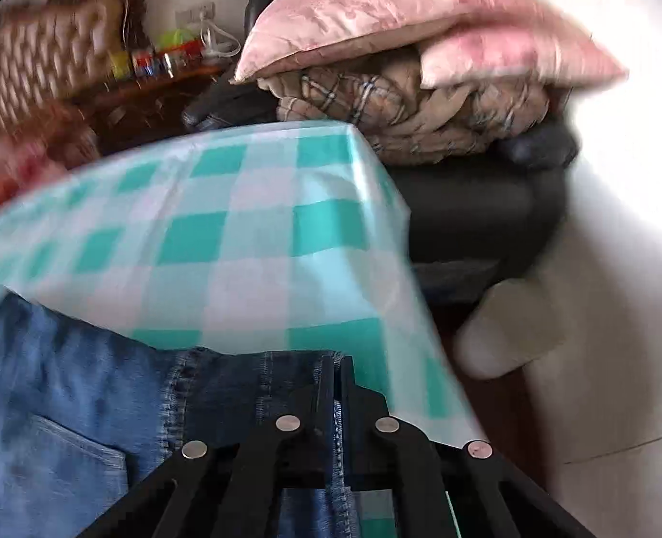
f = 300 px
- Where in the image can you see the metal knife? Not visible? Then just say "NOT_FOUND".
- NOT_FOUND
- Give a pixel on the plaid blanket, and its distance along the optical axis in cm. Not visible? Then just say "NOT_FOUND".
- x=381, y=104, 48.1 cm
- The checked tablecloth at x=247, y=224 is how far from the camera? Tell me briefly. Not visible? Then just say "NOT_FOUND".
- Seen from the camera, the checked tablecloth at x=247, y=224 lies at a depth of 23.9 cm.
